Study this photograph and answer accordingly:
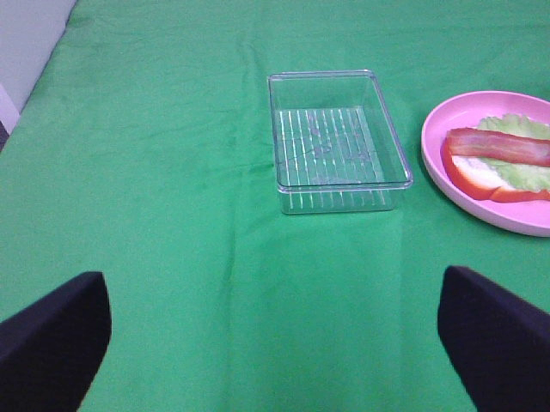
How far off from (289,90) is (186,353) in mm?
331

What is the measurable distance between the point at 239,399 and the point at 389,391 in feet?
0.383

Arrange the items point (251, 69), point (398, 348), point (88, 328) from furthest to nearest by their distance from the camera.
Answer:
1. point (251, 69)
2. point (398, 348)
3. point (88, 328)

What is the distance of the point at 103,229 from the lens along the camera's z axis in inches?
16.87

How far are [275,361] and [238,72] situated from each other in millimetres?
408

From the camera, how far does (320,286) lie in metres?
0.390

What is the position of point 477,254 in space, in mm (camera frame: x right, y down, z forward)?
(198, 65, 415)

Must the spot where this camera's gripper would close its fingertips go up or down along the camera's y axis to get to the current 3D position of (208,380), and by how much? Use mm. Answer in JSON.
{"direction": "down", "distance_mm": 121}

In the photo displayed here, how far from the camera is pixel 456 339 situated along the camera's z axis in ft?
0.367

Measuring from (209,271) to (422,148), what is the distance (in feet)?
0.879

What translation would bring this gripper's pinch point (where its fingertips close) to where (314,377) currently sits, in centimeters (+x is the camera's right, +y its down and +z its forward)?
(3.2, 11.9, 21.8)

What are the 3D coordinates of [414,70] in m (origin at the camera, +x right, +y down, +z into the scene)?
(0.204, -0.168, 0.616)

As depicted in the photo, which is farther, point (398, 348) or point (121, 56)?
point (121, 56)

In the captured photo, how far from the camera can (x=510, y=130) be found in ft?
1.614

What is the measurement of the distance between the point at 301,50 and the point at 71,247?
43.0 centimetres

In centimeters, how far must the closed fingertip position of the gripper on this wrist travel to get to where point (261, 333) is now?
25.8

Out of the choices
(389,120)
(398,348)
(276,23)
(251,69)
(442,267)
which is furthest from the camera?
(276,23)

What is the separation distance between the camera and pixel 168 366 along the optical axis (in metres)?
0.343

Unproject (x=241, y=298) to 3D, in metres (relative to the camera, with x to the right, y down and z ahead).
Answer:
(-0.028, 0.100, 0.382)

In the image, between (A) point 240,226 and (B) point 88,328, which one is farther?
(A) point 240,226

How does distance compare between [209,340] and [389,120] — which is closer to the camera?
[209,340]

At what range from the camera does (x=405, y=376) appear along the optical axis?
1.117 feet

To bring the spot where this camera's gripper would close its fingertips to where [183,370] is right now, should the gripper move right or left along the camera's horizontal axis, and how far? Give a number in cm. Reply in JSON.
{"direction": "left", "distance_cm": 7.2}

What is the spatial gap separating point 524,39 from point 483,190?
0.377m

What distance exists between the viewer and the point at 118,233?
42.6 cm

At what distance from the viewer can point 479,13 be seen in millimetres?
730

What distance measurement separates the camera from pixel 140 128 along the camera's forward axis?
53.0cm
